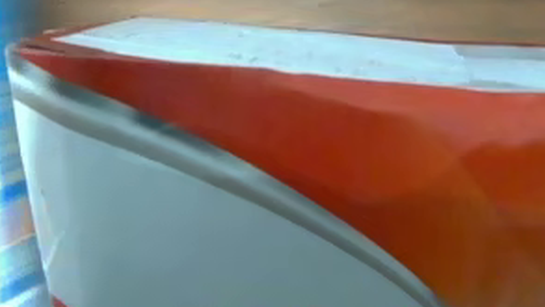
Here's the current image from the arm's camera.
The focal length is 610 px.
Find the distance between the spot at pixel (451, 112) and the camera.
A: 10 mm
B: 53 mm
C: 17 mm
D: 30 mm
=> B
i need the depth for the spot at pixel (395, 15)
A: 207 mm
B: 530 mm
C: 331 mm
D: 846 mm
=> A
Tell which is farther away: the spot at pixel (51, 6) or the spot at pixel (345, 166).
A: the spot at pixel (345, 166)
B: the spot at pixel (51, 6)
=> B
